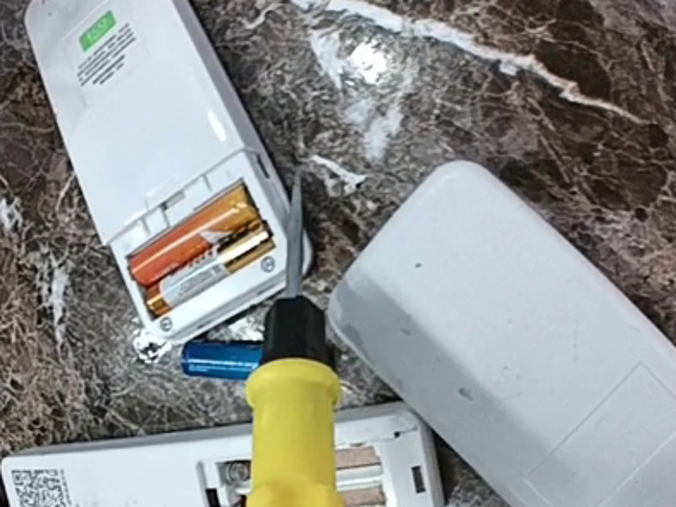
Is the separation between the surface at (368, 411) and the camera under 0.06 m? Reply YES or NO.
NO
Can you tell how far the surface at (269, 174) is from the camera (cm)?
15.9 cm
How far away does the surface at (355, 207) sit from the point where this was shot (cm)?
15.9 cm
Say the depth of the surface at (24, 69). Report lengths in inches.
8.0 in
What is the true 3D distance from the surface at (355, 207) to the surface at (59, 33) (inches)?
4.6 in
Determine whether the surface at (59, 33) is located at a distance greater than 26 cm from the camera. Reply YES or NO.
NO
